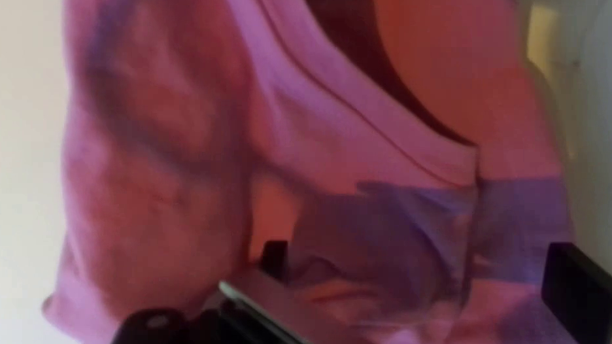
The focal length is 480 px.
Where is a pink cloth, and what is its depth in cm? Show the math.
Location: (332, 148)
Edge pixels: (63, 171), (558, 160)
Apparent span = √((558 - 63)² + (171 - 160)²) = 495 px
Real span ≈ 15.5 cm
Depth = focal length × real span / apparent span = 480 × 15.5 / 495 = 15.0 cm
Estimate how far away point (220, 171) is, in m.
0.158
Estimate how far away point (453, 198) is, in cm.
15.5
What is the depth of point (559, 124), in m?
0.165
